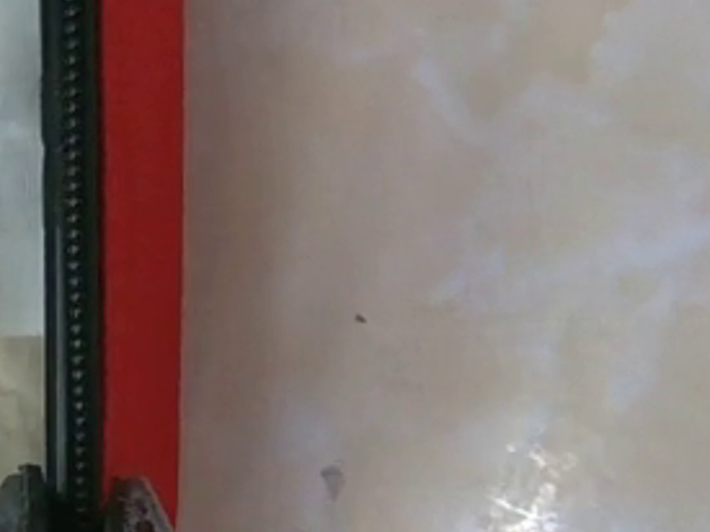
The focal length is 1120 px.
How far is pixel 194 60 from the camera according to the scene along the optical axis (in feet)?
0.685

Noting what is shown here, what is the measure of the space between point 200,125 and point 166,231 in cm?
4.8

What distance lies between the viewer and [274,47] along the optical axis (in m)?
0.209

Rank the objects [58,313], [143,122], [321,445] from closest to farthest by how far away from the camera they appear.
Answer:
[58,313] → [143,122] → [321,445]

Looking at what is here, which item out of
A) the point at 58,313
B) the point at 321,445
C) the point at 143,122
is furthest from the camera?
the point at 321,445

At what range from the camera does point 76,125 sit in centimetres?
12.0

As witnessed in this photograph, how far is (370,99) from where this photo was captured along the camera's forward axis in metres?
0.210

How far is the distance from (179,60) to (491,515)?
0.099 meters

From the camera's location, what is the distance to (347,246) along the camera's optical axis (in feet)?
0.685

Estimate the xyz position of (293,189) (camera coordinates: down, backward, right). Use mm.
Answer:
(-14, -208, -12)

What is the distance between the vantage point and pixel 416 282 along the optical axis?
0.686ft

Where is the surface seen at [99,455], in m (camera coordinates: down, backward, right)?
(0.021, -0.122, -0.029)

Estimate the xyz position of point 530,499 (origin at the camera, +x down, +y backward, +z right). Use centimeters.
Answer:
(4.2, -20.9, 3.1)

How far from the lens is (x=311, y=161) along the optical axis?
0.209m

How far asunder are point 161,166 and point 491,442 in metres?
0.085

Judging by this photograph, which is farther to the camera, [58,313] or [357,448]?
[357,448]

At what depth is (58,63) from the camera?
12.0 cm

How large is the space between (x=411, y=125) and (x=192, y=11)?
0.149 feet

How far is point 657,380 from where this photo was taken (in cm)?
21.1

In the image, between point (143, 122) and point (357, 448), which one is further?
point (357, 448)

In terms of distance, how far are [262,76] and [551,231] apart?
0.059 meters
